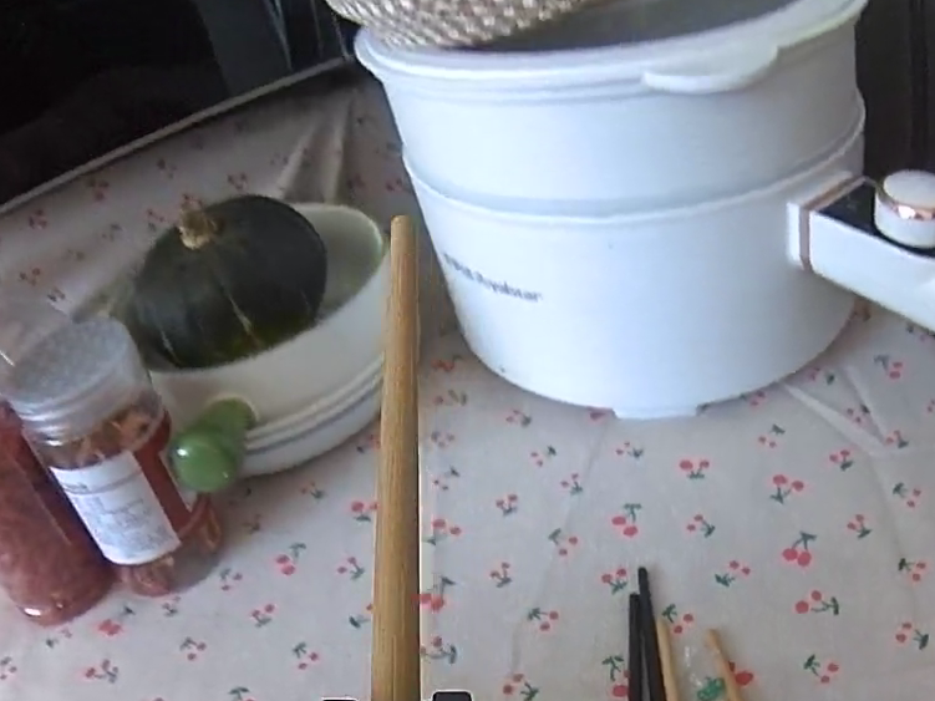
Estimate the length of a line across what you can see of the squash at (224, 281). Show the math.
Actual span ≈ 10.3 cm
Endpoints: (130, 308), (326, 253)
Span in the image = √((326 - 130)² + (308 - 253)²) = 204 px
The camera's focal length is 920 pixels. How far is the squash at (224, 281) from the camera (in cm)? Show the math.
Depth = focal length × actual span / span in the image = 920 × 10.3 / 204 = 46.5 cm
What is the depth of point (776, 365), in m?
0.40
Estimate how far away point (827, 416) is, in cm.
39.7
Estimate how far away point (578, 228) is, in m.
0.35
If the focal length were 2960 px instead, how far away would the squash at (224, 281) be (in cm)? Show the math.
Depth = focal length × actual span / span in the image = 2960 × 10.3 / 204 = 149.5 cm
